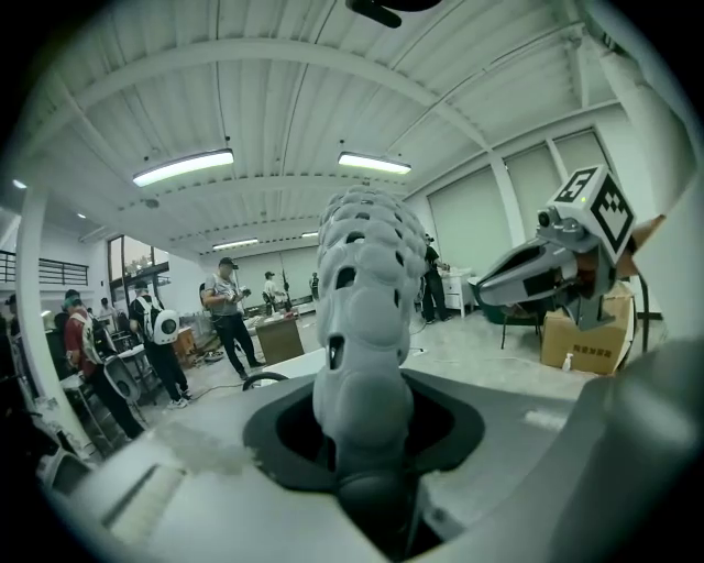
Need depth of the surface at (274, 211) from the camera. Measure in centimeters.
330

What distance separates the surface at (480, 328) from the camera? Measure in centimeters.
207

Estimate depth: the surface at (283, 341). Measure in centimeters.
179

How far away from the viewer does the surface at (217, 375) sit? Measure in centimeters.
202

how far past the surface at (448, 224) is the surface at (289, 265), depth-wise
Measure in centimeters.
163

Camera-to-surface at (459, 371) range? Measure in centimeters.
141

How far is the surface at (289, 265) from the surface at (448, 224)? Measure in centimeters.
417

